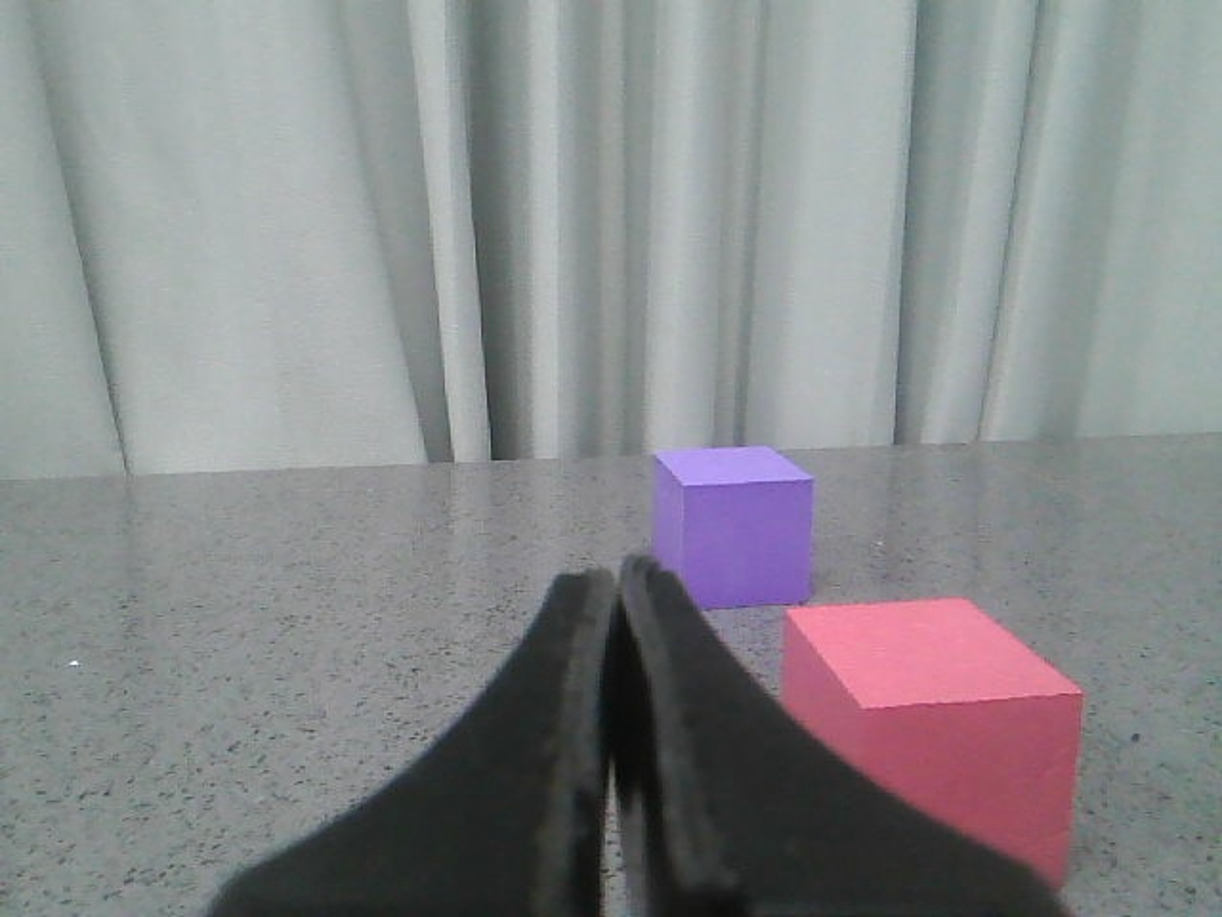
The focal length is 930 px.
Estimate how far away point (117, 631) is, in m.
0.409
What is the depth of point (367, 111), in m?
0.629
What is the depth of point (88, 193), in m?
0.607
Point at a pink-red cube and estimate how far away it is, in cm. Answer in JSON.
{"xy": [936, 719], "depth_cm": 23.6}
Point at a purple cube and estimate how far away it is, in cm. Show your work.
Location: (736, 522)
Endpoints: (733, 447), (733, 606)
Size in the image = 606 - 447 = 159 px
Real size ≈ 7.8 cm
Distance = focal length × real size / size in the image = 930 × 7.8 / 159 = 45.6 cm
